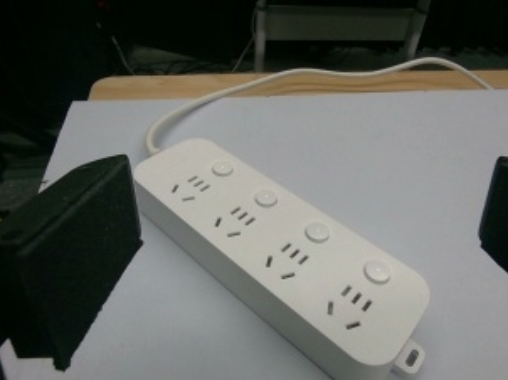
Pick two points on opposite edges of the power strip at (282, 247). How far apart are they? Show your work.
Physical span: about 21.5 cm
Edge pixels: (166, 150), (420, 363)
Span in pixels = sqrt((420 - 166)^2 + (363 - 150)^2) = 331 px
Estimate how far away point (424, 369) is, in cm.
19.7
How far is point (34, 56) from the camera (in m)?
1.168
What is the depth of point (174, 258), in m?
0.239
